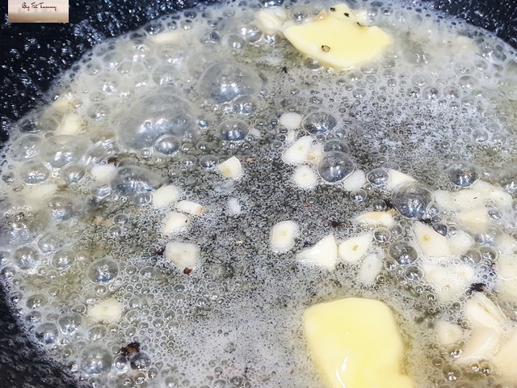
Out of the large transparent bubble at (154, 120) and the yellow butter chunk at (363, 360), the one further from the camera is the large transparent bubble.
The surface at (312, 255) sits 0.199 m from the camera.
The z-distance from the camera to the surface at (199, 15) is 0.246 m.
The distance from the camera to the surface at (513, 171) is 0.214 m.
